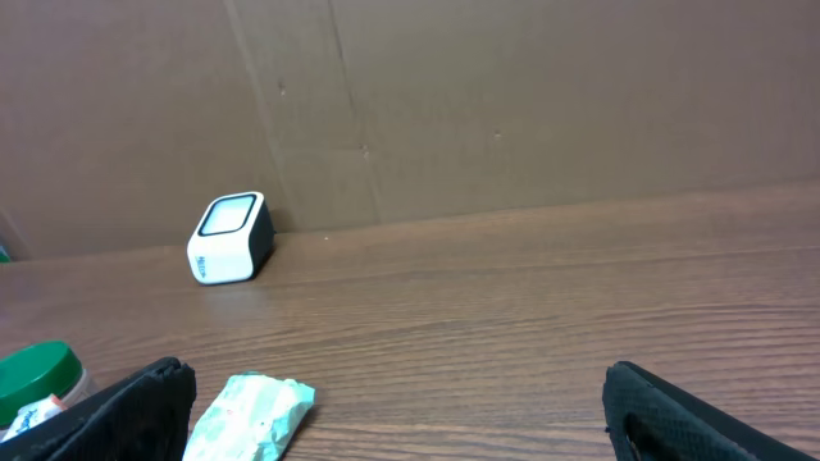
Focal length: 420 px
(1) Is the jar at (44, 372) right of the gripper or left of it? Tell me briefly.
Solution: The jar at (44, 372)? left.
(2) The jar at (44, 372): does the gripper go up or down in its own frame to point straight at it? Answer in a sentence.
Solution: Move the gripper down.
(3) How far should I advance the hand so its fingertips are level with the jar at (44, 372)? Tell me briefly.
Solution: Estimated 159 mm.
